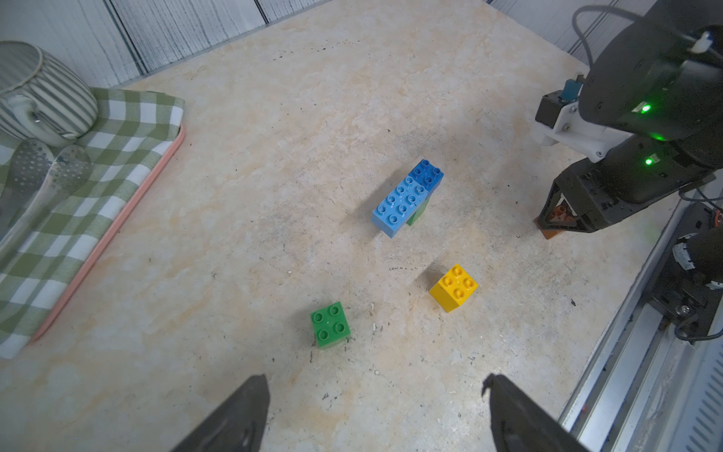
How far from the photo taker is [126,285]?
0.27 meters

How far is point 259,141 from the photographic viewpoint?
364 millimetres

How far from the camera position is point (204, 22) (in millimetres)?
440

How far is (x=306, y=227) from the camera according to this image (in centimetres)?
31.7

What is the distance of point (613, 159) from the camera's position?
0.23 metres

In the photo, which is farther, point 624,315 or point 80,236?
point 624,315

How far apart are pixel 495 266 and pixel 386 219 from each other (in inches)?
6.19

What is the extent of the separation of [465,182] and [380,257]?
16.8 cm

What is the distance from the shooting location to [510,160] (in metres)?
0.39

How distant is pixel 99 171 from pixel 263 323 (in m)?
0.28

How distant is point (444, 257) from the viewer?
316 millimetres

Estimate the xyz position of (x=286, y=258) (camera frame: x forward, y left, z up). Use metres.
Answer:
(0.300, 0.099, -0.022)

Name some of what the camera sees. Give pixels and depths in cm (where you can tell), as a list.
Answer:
- glossy yellow brick (454, 287): 26.3 cm
- green stem (417, 213)
- loose green brick (330, 325): 23.8 cm

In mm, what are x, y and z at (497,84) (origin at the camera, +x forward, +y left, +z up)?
(461, -232, 265)

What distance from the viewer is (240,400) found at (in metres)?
0.08

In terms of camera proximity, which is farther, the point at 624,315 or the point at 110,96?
the point at 110,96

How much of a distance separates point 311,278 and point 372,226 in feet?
0.32

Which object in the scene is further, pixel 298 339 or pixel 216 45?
pixel 216 45
